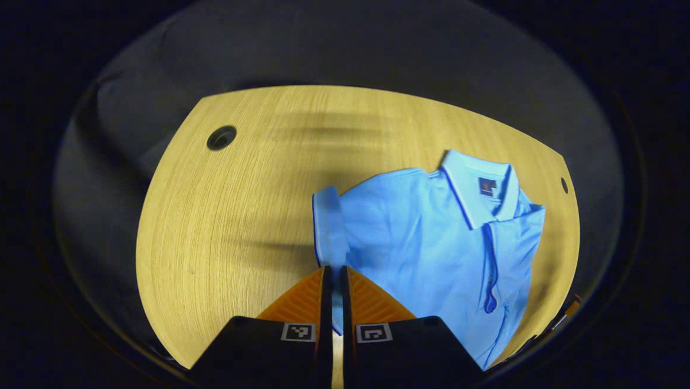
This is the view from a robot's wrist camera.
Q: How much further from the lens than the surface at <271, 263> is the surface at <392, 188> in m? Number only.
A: 0.032
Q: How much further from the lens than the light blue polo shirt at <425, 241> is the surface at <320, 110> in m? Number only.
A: 0.079
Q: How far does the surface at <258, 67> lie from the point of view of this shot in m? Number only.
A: 0.246
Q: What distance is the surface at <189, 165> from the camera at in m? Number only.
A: 0.234
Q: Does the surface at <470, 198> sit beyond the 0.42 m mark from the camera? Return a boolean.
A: false
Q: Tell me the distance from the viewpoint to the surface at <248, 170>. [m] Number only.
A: 0.233
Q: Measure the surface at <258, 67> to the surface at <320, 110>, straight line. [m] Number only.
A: 0.166
